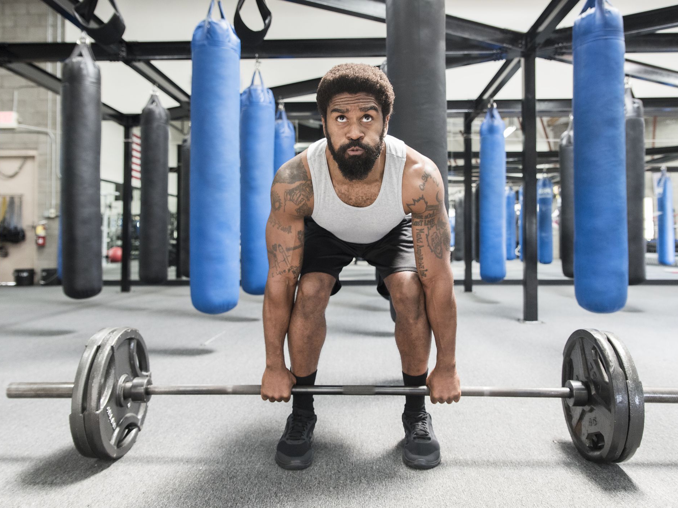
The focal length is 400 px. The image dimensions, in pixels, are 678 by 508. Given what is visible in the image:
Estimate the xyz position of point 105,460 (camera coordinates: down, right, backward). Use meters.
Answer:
(0.61, -0.68, -1.20)

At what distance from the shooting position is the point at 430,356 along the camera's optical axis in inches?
95.3

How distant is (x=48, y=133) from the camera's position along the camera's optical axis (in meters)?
6.62

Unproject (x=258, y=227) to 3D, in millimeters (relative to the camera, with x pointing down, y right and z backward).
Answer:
(-162, -496, -2502)

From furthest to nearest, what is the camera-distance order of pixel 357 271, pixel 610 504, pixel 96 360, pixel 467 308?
pixel 357 271 > pixel 467 308 > pixel 96 360 > pixel 610 504

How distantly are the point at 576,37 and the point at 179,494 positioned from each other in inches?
96.0

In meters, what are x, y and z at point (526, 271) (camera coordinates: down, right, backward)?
(0.14, 1.50, -3.11)

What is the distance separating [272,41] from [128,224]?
3.05 meters

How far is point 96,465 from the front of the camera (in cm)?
122

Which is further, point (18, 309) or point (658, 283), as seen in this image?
point (658, 283)

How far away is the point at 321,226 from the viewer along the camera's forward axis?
1313mm

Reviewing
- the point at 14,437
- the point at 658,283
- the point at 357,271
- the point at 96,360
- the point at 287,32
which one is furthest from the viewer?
the point at 357,271

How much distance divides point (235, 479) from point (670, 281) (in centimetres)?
668

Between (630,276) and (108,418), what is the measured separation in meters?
3.25

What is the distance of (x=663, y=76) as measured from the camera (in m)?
3.39

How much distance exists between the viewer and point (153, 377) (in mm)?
2016

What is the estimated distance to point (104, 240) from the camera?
822cm

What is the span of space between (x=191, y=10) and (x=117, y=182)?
21.8 feet

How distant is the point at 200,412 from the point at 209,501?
60 centimetres

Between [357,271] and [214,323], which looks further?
[357,271]

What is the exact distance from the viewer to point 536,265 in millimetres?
3138

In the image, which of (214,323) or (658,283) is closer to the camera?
(214,323)

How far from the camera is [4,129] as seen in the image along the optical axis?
21.9 ft
